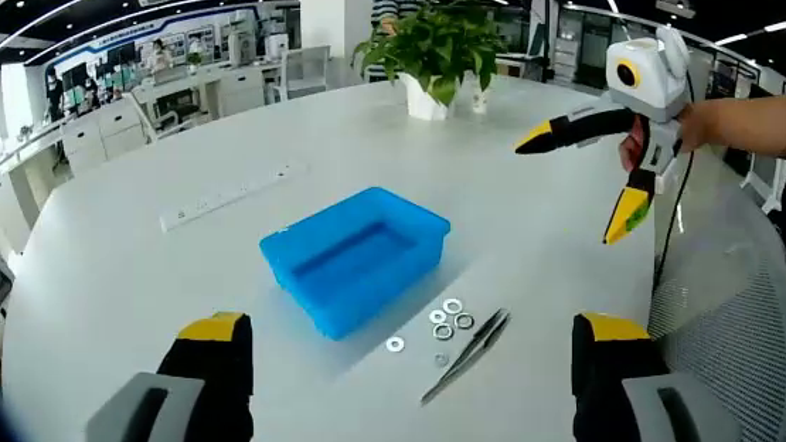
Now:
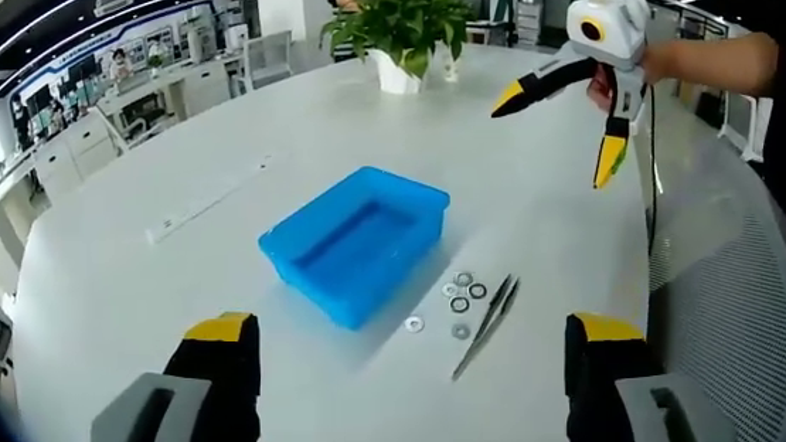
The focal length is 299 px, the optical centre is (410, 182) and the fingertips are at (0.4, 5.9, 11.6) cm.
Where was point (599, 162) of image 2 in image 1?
[614, 214]
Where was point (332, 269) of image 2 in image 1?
[326, 281]
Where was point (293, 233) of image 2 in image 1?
[296, 240]
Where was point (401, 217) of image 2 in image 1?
[402, 239]
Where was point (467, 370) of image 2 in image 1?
[439, 396]
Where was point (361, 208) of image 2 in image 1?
[366, 226]
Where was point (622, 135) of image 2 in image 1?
[645, 188]
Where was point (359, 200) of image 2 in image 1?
[365, 218]
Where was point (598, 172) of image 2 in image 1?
[611, 224]
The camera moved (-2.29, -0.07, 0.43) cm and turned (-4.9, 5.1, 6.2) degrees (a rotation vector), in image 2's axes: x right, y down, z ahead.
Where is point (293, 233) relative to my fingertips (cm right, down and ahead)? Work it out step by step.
In image 1: (296, 240)
Lens distortion: small
Without the rotation = (296, 240) rotated by (4.9, -5.1, -6.2) degrees = (272, 229)
Parallax in x = 272 - 293 = -21 px
Pixels from centre = 272 - 410 = -138 px
Depth = (focal length * move right - pixels from centre * move ahead) / parallax = (299 * (-2.29) - (-138) * 0.43) / (-21) = (-684.71 - (-59.34)) / (-21) = -625.37 / (-21) = 29.8 cm
Right of the camera ~ -12.4 cm
Down from the camera ~ 5.3 cm
From the fingertips = (right, down, depth) - fingertips = (-12.4, 5.3, 29.8) - (0.4, 5.9, 11.6) = (-12.8, -0.6, 18.2) cm
Between the fingers? no
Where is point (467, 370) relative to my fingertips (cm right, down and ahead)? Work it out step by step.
In image 1: (439, 396)
Lens distortion: large, but it has little effect on this depth
Without the rotation = (439, 396) rotated by (4.9, -5.1, -6.2) degrees = (432, 355)
Parallax in x = 432 - 467 = -35 px
Pixels from centre = 432 - 410 = 22 px
Depth = (focal length * move right - pixels from centre * move ahead) / parallax = (299 * (-2.29) - 22 * 0.43) / (-35) = (-684.71 - 9.46) / (-35) = -694.17 / (-35) = 19.8 cm
Right of the camera ~ 4.5 cm
Down from the camera ~ 14.7 cm
From the fingertips = (right, down, depth) - fingertips = (4.5, 14.7, 19.8) - (0.4, 5.9, 11.6) = (4.1, 8.8, 8.2) cm
Between the fingers? no
